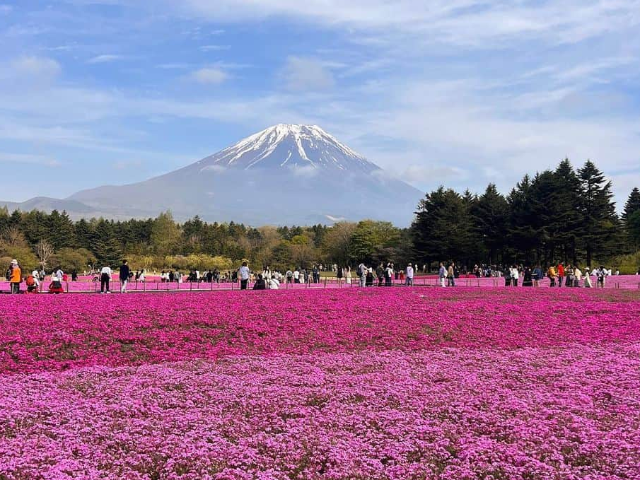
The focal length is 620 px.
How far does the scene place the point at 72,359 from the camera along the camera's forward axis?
1340 cm

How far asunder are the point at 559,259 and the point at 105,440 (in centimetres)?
7671

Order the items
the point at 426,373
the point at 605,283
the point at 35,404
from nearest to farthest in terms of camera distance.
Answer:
the point at 35,404
the point at 426,373
the point at 605,283

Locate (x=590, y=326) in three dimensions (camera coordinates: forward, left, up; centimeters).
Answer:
(1818, -802, -259)

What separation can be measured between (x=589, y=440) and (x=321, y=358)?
6.86 m

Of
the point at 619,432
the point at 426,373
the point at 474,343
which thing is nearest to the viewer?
the point at 619,432

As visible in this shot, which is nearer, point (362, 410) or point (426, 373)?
point (362, 410)

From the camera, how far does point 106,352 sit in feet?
46.0

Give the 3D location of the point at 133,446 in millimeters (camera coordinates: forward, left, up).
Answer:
(7608, 2298, -2546)

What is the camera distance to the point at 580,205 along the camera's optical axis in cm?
7365

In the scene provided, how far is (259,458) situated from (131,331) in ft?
32.1

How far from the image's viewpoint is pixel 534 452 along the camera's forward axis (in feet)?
24.2

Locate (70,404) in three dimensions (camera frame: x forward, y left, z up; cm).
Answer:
(963, 388, -255)

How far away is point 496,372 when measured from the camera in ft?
39.7

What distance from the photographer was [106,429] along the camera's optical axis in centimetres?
828

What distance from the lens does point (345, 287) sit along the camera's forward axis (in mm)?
39208

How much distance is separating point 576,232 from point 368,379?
210 feet

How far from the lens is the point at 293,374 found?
1201 centimetres

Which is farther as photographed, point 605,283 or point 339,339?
point 605,283

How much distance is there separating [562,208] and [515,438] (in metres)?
66.0

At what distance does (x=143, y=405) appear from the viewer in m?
9.57

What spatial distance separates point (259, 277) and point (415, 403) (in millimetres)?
22909

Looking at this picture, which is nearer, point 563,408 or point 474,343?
point 563,408
